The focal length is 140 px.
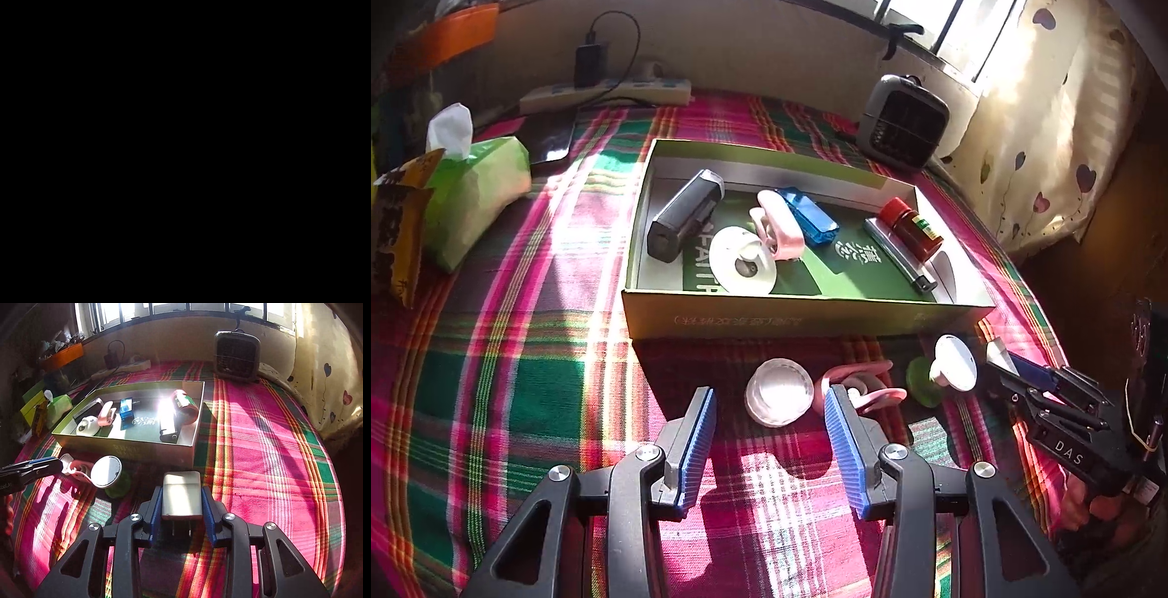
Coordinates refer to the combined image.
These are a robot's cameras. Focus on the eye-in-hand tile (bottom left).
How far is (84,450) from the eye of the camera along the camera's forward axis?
0.170 metres

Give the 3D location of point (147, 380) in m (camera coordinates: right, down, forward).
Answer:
(-0.088, -0.200, 0.328)

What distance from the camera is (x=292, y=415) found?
0.675 feet

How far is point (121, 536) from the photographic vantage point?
6.1cm

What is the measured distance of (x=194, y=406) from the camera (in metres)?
0.170

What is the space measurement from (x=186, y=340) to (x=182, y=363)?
0.097 meters

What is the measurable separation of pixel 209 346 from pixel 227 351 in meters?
0.200

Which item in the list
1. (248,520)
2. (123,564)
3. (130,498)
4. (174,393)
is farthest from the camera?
(174,393)

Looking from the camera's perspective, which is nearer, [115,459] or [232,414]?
[115,459]

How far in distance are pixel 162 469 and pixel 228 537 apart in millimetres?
101

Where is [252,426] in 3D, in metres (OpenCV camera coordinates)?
(0.108, -0.043, 0.185)

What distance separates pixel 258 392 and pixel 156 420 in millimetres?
245

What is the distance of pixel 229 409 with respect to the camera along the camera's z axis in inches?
8.44

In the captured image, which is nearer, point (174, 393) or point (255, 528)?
point (255, 528)

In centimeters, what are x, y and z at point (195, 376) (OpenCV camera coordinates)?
(4.1, -20.8, 32.4)

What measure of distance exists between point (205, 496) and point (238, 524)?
39mm

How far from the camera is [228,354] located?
0.256 metres

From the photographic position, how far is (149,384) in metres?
0.227

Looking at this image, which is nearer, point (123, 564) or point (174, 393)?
point (123, 564)

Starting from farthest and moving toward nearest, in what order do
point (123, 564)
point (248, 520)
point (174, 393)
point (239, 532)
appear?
1. point (174, 393)
2. point (248, 520)
3. point (239, 532)
4. point (123, 564)

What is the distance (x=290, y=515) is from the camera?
10.0 cm

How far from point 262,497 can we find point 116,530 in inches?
5.14

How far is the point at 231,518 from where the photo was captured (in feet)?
0.249
